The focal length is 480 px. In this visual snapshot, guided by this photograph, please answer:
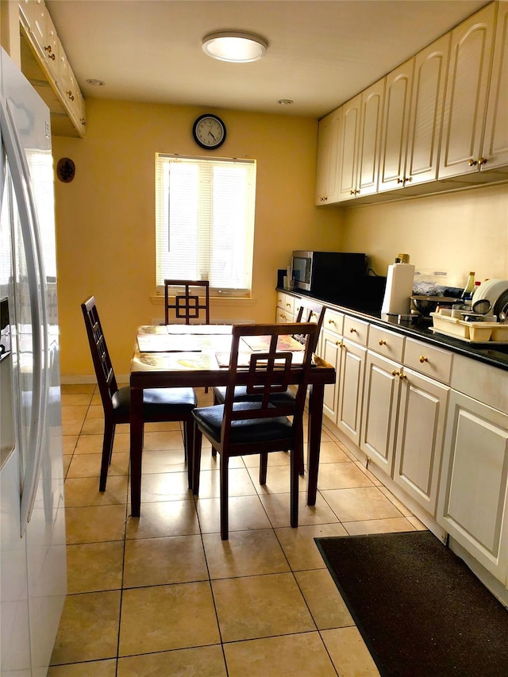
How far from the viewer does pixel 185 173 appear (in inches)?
172

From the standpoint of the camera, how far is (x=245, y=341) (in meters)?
2.64

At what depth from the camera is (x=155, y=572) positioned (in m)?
1.93

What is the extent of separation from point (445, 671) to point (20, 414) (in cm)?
150

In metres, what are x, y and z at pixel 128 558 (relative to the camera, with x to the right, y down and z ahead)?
(-0.52, 0.91, 2.01)

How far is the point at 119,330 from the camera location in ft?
14.5

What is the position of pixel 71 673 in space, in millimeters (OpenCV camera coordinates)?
(-555, 1015, 1465)

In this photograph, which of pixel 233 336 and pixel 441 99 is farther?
pixel 441 99

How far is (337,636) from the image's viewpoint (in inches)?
64.8

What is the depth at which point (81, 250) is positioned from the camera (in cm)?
422

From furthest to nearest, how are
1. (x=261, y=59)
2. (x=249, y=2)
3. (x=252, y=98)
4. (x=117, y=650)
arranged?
(x=252, y=98)
(x=261, y=59)
(x=249, y=2)
(x=117, y=650)

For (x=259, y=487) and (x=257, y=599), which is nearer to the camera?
(x=257, y=599)

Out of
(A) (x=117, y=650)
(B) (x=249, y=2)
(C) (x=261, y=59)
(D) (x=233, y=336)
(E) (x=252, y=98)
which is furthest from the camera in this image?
(E) (x=252, y=98)

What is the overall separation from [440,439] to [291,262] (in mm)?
2794

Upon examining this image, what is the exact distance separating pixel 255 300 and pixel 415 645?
3376 mm

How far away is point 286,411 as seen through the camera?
217 centimetres

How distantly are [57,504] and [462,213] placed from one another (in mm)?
2650

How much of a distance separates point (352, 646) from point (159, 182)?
383 cm

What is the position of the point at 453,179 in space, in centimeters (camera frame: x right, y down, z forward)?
(107, -85, 260)

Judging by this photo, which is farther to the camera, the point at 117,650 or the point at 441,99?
the point at 441,99

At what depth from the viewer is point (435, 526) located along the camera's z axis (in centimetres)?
224

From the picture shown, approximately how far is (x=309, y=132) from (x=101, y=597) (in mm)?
4038

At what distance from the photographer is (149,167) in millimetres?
4223
